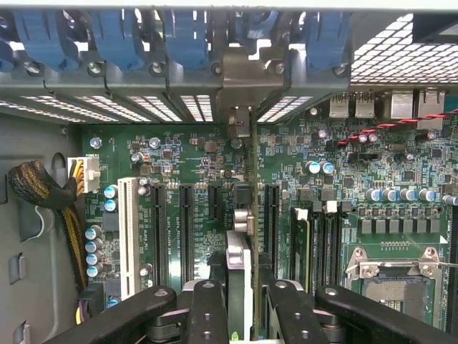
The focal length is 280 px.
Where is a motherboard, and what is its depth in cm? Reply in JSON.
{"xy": [365, 204], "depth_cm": 21.0}
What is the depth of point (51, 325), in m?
0.176
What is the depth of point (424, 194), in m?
0.205
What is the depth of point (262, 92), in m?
0.104
